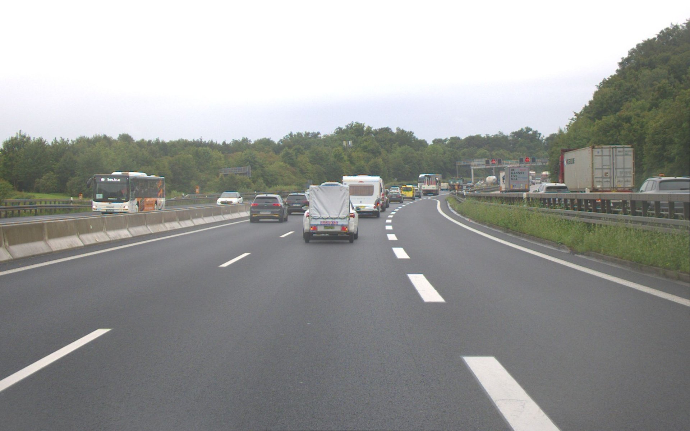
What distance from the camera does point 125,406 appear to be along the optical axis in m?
8.92

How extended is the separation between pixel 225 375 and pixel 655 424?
3.77 meters

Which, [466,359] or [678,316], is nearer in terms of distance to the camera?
[466,359]

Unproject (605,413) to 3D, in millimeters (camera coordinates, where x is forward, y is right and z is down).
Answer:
(8653, 1848, 1414)

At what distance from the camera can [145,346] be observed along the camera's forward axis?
12448 millimetres

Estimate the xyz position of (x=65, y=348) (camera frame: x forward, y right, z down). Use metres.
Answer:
(12.16, -2.74, 1.34)

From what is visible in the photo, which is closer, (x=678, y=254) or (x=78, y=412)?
(x=78, y=412)

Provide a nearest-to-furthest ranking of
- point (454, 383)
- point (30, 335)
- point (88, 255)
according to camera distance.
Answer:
point (454, 383)
point (30, 335)
point (88, 255)

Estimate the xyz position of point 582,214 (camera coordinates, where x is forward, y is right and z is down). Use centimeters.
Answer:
(3891, 759, 13)

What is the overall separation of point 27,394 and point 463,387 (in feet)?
11.1

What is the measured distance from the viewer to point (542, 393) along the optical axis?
9605mm

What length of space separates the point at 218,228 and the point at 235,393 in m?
43.2

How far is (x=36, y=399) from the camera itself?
30.4ft

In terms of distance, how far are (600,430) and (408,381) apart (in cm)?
245

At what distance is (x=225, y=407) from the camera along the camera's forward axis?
882 cm

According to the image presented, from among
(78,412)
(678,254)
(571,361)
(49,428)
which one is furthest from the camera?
(678,254)

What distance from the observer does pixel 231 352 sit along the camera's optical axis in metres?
11.9

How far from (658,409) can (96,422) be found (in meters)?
3.96

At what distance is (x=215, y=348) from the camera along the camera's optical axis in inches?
476

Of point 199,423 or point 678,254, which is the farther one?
point 678,254

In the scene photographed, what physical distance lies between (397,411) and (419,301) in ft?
29.9

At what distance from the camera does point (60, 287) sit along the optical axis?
20.0 metres

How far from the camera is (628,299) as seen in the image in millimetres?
18229
